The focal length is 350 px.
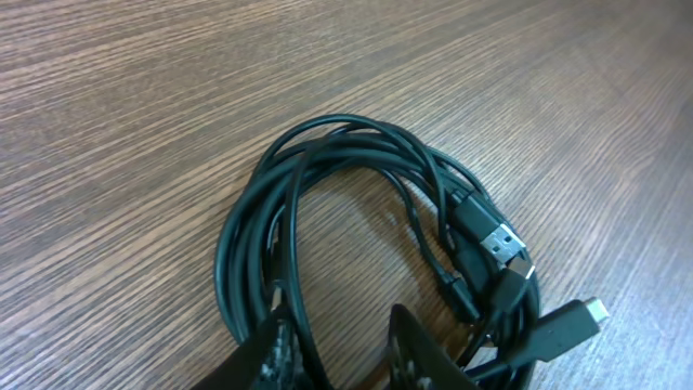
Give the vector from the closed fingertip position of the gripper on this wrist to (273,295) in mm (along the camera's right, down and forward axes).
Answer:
(-23, -1, 19)

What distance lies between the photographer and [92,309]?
0.352ft

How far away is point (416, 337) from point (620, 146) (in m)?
0.26

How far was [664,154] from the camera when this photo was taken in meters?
0.26

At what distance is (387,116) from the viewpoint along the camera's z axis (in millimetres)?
181

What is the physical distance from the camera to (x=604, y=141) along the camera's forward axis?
0.24m

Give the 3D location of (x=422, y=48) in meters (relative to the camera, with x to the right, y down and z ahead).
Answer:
(0.046, -0.090, 0.213)

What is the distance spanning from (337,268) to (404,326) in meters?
0.06

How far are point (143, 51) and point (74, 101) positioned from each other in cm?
3.5

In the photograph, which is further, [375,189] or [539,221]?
[539,221]

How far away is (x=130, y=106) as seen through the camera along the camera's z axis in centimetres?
13.7

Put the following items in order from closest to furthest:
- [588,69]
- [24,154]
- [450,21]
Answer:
1. [24,154]
2. [450,21]
3. [588,69]

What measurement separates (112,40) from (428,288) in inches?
6.65

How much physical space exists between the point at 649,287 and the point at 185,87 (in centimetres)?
26.5

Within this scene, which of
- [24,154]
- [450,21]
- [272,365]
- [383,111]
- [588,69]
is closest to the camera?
[272,365]

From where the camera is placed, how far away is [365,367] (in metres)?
0.13

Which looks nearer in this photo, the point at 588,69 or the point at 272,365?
the point at 272,365

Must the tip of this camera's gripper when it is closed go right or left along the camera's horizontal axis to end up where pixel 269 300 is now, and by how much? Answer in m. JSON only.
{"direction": "left", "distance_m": 0.024}

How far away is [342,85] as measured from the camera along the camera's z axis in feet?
0.59

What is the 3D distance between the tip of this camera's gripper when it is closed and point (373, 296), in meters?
0.05

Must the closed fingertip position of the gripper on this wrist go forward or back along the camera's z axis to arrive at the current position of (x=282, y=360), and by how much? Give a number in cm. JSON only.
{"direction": "back", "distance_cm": 1.8}

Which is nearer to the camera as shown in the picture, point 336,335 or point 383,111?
point 336,335

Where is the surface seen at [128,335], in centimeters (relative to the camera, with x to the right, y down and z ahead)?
(-6.8, 4.3, 10.8)

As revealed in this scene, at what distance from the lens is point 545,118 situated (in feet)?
0.75

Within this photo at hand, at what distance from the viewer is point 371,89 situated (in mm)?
185

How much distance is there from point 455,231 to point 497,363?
4.8 centimetres

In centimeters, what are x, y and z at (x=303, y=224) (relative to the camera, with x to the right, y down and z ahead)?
(-1.7, 1.2, 14.2)
